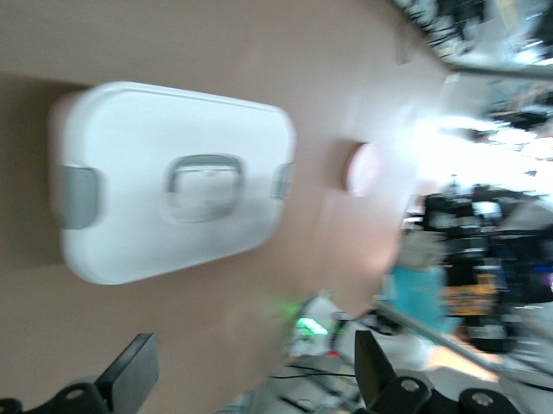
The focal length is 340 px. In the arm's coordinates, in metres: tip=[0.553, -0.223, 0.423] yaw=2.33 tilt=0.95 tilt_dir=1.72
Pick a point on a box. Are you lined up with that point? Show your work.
Box: pixel (174, 177)
Going straight down, the gripper lands at: (5, 141)
Offset right in the picture ≈ 0.122 m
Offset up in the picture ≈ -0.046 m
Picture right, in the arm's axes = (cos(yaw), sin(yaw)) = (cos(2.33), sin(2.33)) = (-0.688, 0.725)
Picture up, in the arm's axes = (-sin(yaw), cos(yaw)) = (-0.725, -0.688)
Move = offset right × picture right + offset up × picture up = 0.122 × (-0.688, 0.725) + (-0.046) × (-0.725, -0.688) = (-0.051, 0.120) m
New position = tip + move = (0.553, -0.223) + (-0.051, 0.120) = (0.502, -0.103) m
Length of the move = √((-0.051)² + 0.120²) = 0.130 m
Lined up (within 0.02 m)? 0.130 ≥ 0.02, so no
